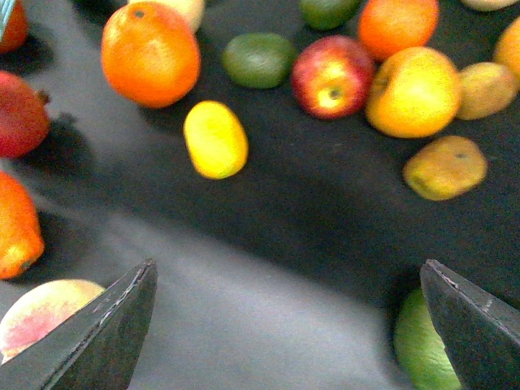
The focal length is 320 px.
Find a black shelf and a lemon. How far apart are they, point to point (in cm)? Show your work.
Black shelf: at (325, 211), depth ≈ 32.5 cm
Lemon: at (216, 138), depth ≈ 30.1 cm
Difference across the image ≈ 12.6 cm
Depth difference = 32.5 - 30.1 = 2.4 cm
Distance = sqrt(difference across the image^2 + depth difference^2) = sqrt(12.6^2 + 2.4^2) = 12.8 cm
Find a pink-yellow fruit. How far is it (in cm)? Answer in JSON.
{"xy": [41, 312], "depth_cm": 22.1}
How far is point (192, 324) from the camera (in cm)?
28.1
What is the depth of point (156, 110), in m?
0.37
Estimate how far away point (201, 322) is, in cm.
28.2
